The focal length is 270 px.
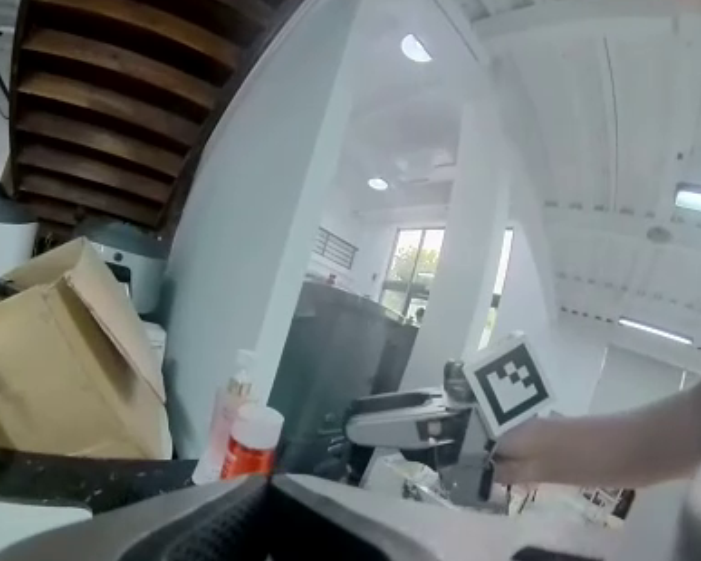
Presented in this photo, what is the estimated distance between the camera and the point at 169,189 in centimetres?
185.6

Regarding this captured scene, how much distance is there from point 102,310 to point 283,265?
532 millimetres

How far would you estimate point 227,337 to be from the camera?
88.0 centimetres

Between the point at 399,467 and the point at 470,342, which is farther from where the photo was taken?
the point at 470,342

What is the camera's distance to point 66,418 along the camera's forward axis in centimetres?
22.8

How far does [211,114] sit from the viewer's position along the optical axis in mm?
1503

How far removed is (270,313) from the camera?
75.5 cm

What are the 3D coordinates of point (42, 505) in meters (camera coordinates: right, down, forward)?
(-0.383, 0.279, 0.122)

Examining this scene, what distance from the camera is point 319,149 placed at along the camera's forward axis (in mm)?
854

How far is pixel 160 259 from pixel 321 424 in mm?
1175

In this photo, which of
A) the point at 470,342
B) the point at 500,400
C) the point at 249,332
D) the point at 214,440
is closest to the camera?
the point at 500,400

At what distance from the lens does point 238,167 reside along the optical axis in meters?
1.373

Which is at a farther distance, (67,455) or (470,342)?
(470,342)

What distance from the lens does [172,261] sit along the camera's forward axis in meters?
2.058

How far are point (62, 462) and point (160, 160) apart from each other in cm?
203.2

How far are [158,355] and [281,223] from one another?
69.5 centimetres

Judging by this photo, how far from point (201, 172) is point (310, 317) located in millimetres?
1947

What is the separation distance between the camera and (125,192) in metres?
1.686

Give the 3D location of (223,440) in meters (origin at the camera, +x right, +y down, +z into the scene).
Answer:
(-0.196, 0.257, 0.353)

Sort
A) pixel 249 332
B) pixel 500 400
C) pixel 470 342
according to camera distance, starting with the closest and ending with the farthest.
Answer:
1. pixel 500 400
2. pixel 249 332
3. pixel 470 342

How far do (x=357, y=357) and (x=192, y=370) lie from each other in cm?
74.7

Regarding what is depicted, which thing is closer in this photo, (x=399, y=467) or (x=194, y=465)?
(x=194, y=465)

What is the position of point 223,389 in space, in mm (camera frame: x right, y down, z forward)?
(-200, 175, 379)
